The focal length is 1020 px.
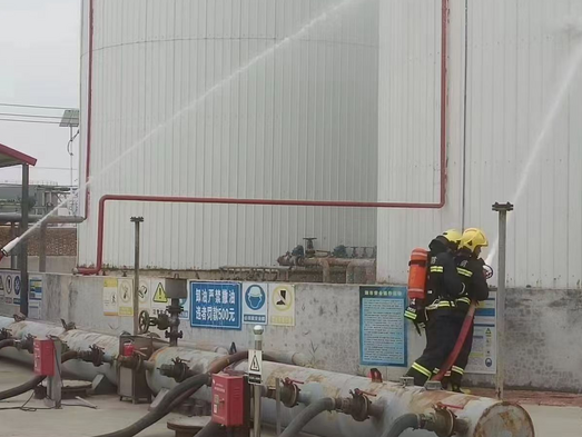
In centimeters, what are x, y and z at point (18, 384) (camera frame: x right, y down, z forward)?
(-343, 208, 1273)

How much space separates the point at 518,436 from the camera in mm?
7157

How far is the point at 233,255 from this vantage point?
61.5 ft

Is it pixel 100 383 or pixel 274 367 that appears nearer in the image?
pixel 274 367

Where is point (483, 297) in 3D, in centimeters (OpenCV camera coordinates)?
(190, 78, 1004)

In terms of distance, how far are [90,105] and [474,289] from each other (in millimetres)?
11900

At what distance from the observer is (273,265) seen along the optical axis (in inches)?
749

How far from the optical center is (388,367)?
11993 mm

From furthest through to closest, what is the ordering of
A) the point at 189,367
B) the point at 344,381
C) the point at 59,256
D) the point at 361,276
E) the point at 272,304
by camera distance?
the point at 59,256, the point at 361,276, the point at 272,304, the point at 189,367, the point at 344,381

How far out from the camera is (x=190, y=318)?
45.2 feet

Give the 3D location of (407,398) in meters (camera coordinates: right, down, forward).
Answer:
(0.88, 1.36, 7.63)

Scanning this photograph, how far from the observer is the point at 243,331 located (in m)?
13.2

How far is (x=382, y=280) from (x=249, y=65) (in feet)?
21.4

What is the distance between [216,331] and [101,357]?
2.31 m

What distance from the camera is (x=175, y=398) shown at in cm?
851

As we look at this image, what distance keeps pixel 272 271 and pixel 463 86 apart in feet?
21.0

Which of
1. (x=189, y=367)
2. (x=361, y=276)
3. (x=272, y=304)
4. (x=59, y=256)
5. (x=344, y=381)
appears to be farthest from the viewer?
(x=59, y=256)

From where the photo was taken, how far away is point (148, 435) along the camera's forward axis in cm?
918

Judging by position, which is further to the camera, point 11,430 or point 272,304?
point 272,304

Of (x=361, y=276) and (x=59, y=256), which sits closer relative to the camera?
(x=361, y=276)

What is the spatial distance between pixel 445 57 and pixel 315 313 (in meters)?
3.74

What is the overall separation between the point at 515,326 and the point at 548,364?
545mm

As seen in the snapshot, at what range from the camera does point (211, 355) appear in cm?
1006
